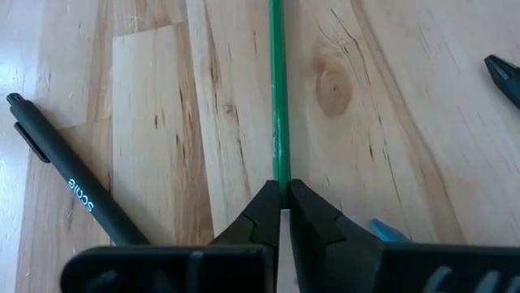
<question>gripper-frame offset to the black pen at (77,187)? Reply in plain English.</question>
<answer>Relative to the jaws and in their own frame, the black pen at (77,187) is 3.6 inches to the left, 0.0 inches up and 0.2 inches forward.</answer>
